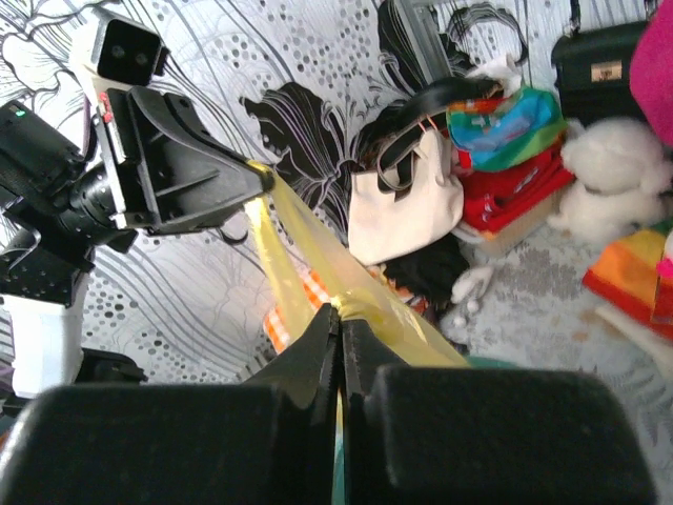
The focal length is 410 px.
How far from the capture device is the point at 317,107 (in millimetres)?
851

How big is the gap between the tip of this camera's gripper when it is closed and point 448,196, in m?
0.631

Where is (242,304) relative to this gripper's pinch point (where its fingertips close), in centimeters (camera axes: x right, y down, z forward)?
(-21.8, 8.7, 78.6)

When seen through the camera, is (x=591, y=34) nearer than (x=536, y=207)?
Yes

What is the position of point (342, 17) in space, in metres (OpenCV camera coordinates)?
(0.009, -0.477, 0.803)

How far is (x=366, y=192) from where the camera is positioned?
90.7 cm

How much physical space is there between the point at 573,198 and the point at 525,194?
0.262 ft

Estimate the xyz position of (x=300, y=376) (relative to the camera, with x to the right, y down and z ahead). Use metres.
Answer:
(-0.007, 0.023, 0.081)

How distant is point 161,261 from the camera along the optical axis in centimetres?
80.5

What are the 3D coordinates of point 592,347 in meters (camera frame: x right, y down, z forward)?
(0.382, 0.134, 0.606)

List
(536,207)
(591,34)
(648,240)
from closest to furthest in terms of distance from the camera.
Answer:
1. (591,34)
2. (648,240)
3. (536,207)

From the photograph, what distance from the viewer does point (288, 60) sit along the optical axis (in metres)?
0.784

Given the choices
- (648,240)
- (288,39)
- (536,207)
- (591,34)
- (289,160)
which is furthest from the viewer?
(289,160)

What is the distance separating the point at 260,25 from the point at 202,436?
0.834 meters

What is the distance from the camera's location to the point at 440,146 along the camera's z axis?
2.498 ft

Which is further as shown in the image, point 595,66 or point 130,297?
point 130,297

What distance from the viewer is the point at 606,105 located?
60.1 centimetres

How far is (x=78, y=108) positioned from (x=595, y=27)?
78.8 centimetres

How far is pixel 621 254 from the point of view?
2.002 ft

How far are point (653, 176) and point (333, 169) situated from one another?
58.6cm

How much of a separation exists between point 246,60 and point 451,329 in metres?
0.621

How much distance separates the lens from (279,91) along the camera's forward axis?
2.615 ft

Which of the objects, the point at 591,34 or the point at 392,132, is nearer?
the point at 591,34

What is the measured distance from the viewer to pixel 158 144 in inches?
10.41

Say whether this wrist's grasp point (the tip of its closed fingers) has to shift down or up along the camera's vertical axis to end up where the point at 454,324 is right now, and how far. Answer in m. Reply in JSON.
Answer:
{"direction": "down", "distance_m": 0.104}

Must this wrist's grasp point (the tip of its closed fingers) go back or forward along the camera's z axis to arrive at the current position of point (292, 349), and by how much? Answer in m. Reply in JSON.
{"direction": "back", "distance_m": 0.052}

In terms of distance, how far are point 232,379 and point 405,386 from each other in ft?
3.410
